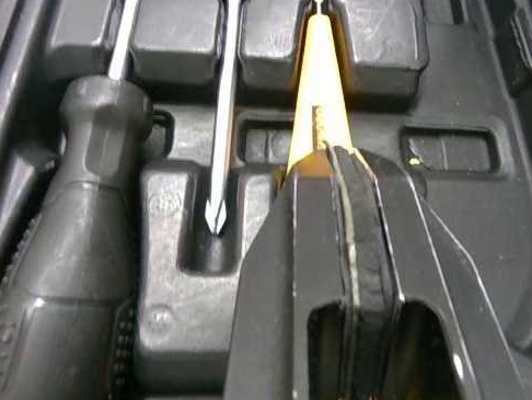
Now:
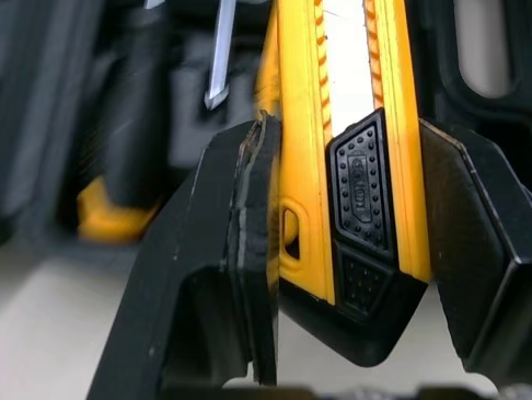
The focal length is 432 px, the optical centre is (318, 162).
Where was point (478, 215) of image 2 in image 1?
on the gripper
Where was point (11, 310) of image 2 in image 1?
out of view
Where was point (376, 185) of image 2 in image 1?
moved
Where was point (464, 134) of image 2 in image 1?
on the gripper
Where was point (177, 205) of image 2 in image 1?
on the gripper
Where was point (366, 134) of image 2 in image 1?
moved
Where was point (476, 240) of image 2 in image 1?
on the gripper
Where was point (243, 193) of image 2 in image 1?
on the gripper
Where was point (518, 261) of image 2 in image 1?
on the gripper
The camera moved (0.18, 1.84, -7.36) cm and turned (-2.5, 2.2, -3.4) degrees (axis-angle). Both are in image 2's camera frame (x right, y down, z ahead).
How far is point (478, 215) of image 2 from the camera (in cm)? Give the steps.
In image 1: it moves with the camera, so can't triangulate
Depth ≈ 6.5 cm
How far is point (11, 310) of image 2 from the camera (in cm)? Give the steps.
In image 1: out of view, so can't triangulate
Depth ≈ 13.9 cm
